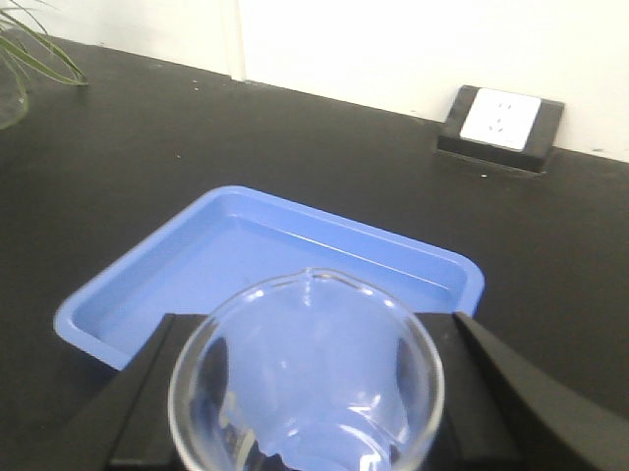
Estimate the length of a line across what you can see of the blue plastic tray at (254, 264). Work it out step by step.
Actual size ≈ 33.0 cm
Endpoints: (74, 293), (414, 240)
Size in pixels = sqrt((414 - 74)^2 + (293 - 240)^2) = 344 px
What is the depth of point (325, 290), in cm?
11.8
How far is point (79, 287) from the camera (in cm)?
49.6
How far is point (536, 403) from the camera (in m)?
0.08
